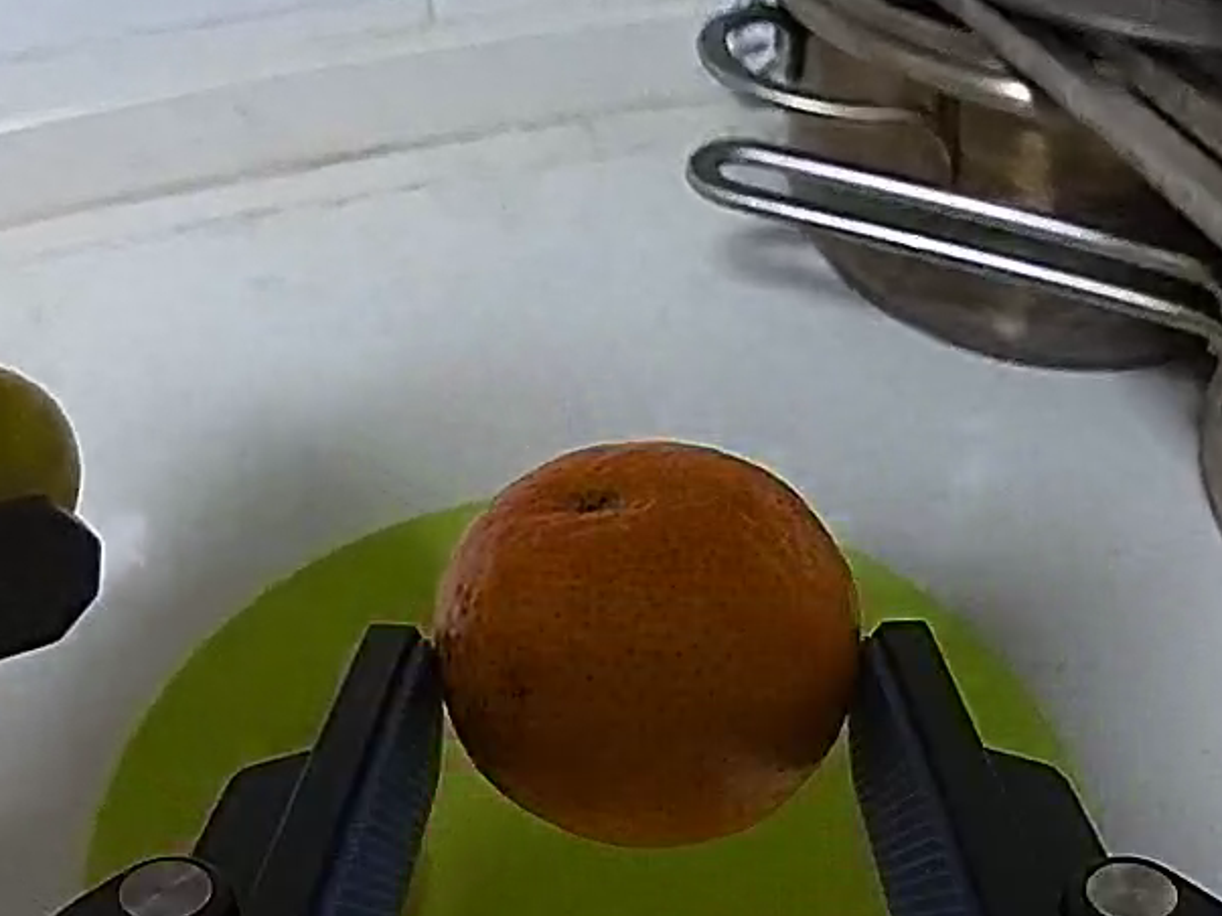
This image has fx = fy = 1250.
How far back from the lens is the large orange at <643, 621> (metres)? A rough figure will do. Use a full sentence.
The distance between the lens and the large orange at <643, 621> is 0.11 m.
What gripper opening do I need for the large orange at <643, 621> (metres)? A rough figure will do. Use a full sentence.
The real-world width of the large orange at <643, 621> is close to 0.04 m.
